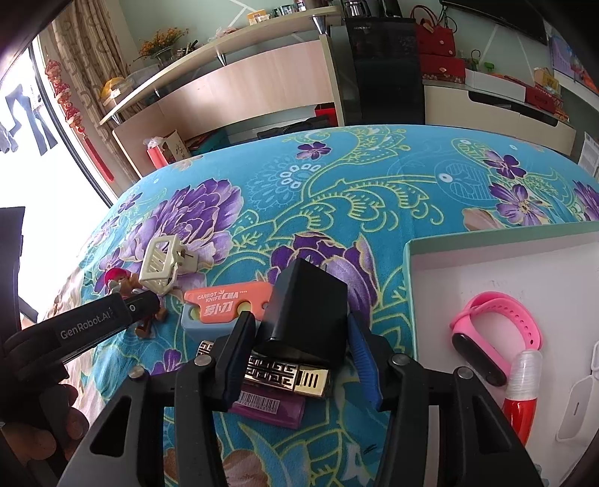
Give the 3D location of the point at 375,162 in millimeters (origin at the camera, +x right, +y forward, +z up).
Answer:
(82, 220, 101)

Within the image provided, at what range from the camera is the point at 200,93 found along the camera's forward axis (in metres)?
1.080

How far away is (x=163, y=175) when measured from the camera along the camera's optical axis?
37.4cm

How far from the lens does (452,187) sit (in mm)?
176

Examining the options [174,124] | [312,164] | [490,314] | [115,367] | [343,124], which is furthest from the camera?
[174,124]

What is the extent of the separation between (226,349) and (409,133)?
12.24 inches

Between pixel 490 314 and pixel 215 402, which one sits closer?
pixel 215 402

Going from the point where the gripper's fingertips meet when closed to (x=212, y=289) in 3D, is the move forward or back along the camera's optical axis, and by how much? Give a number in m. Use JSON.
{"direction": "forward", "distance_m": 0.021}

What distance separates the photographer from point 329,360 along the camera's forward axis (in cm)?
10.2

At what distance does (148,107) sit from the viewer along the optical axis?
105.1cm

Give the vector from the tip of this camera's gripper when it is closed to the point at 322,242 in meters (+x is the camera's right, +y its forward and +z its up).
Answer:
(0.017, 0.049, 0.049)

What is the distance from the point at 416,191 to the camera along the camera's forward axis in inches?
7.24

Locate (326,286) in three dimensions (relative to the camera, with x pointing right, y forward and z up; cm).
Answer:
(1.5, 12.3, -1.6)

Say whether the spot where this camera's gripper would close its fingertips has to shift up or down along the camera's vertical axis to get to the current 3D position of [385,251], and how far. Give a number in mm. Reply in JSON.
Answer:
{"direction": "up", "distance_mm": 41}

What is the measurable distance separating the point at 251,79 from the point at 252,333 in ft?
4.638

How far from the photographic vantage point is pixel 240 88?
1054 millimetres

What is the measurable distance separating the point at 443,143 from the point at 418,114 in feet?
3.180

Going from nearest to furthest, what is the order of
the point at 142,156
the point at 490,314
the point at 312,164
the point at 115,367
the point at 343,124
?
1. the point at 490,314
2. the point at 115,367
3. the point at 312,164
4. the point at 343,124
5. the point at 142,156

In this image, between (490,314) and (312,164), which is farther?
(312,164)

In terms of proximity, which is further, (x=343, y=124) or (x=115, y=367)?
(x=343, y=124)

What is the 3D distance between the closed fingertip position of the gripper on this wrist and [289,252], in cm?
6.5

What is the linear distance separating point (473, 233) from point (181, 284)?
0.229 m

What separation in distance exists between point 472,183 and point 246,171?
0.869ft

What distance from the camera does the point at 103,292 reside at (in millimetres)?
210

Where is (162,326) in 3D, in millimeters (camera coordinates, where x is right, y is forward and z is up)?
(-114, 162, -58)

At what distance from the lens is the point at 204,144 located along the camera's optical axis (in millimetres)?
1297

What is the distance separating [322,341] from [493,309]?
0.108 meters
